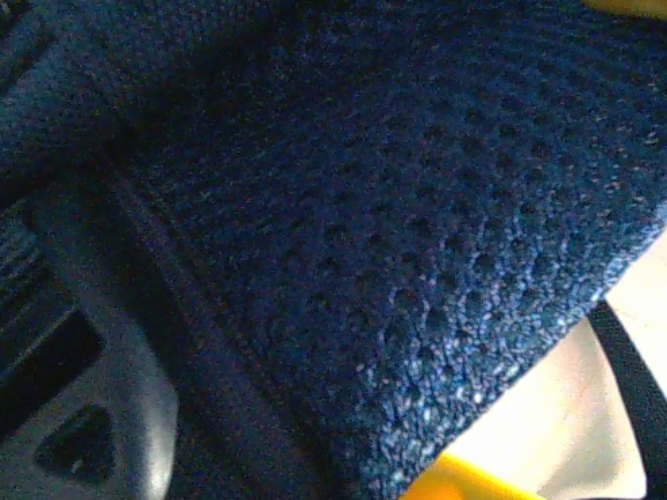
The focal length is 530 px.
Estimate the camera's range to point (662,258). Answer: 16.2 cm
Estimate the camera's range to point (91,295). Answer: 6.1 cm
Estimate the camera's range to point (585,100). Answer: 6.9 cm
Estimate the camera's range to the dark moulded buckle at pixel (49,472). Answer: 5.6 cm
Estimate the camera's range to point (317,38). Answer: 7.4 cm
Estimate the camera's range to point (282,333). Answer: 6.1 cm
